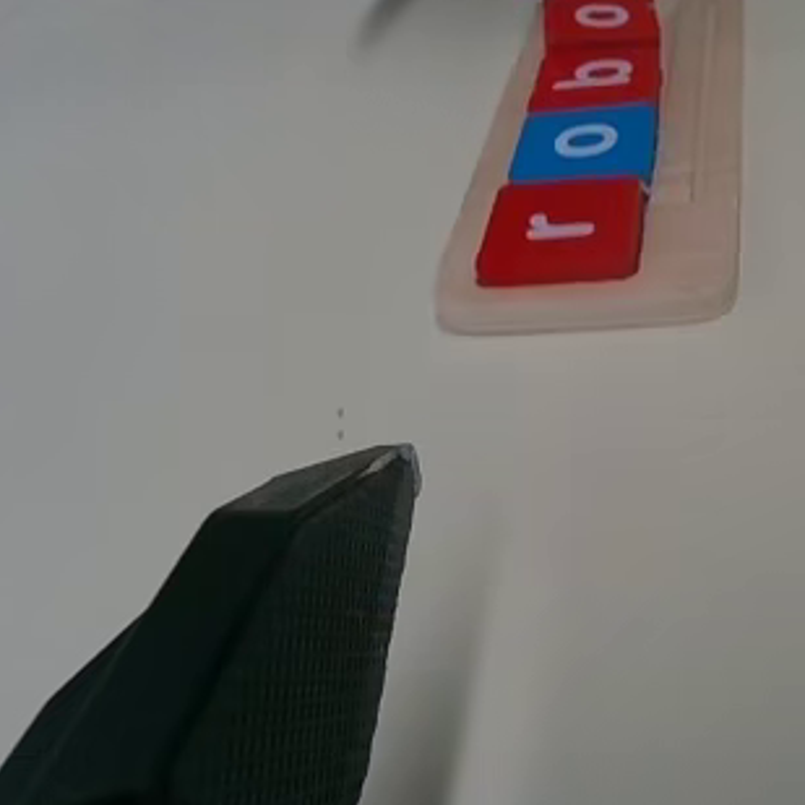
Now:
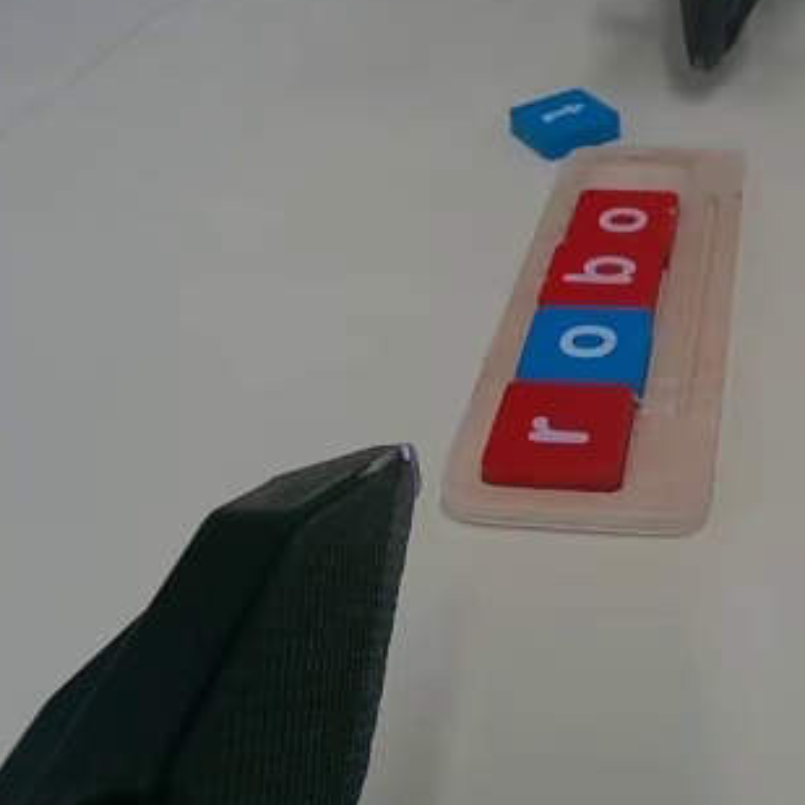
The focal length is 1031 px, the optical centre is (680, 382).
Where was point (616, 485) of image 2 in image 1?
[628, 272]
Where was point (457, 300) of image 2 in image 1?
[458, 125]
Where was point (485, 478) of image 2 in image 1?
[482, 282]
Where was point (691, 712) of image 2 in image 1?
[706, 499]
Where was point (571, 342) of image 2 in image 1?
[567, 143]
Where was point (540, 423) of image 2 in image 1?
[538, 220]
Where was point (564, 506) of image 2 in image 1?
[564, 301]
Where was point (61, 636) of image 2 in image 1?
[30, 464]
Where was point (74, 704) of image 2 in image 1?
on the gripper
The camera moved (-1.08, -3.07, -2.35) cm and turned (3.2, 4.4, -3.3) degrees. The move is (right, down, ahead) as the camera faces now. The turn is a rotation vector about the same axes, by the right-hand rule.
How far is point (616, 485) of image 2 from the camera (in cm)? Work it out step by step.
In image 1: (628, 272)
Lens distortion: small
Corrected for the turn = (628, 272) rotated by (-3.2, -4.4, 3.3) degrees = (553, 324)
Disparity in y = 324 - 485 = -161 px
Pixels from centre = 324 - 382 = -58 px
Depth = (focal length * move down - pixels from centre * move ahead) / disparity = (1031 * (-3.07) - (-58) * (-2.35)) / (-161) = (-3165.17 - 136.3) / (-161) = -3301.47 / (-161) = 20.5 cm
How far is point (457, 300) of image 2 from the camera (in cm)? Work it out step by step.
In image 1: (458, 125)
Lens distortion: small
Corrected for the turn = (458, 125) rotated by (-3.2, -4.4, 3.3) degrees = (391, 166)
Disparity in y = 166 - 300 = -134 px
Pixels from centre = 166 - 382 = -216 px
Depth = (focal length * move down - pixels from centre * move ahead) / disparity = (1031 * (-3.07) - (-216) * (-2.35)) / (-134) = (-3165.17 - 507.6) / (-134) = -3672.77 / (-134) = 27.4 cm
